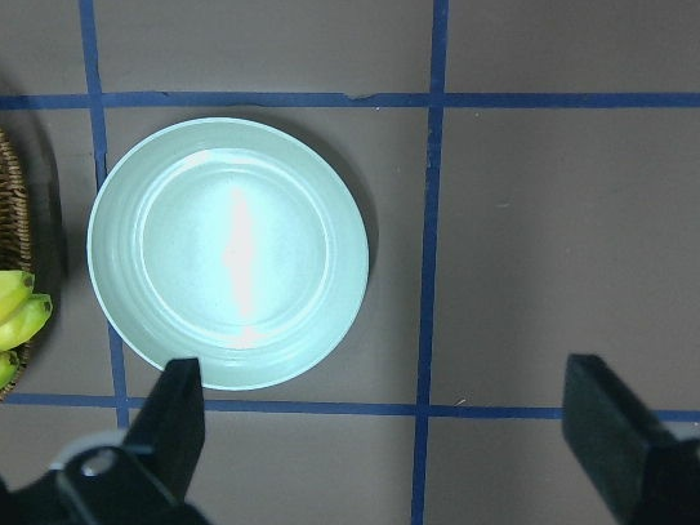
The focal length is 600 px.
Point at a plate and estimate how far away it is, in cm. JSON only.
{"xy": [230, 250], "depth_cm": 44.3}
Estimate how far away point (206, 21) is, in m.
0.410
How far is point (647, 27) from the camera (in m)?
0.398
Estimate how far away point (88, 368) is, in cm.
47.8
